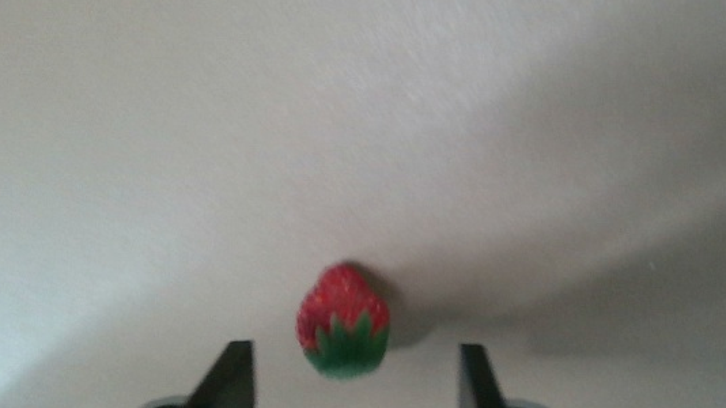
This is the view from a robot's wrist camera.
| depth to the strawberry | 18 centimetres |
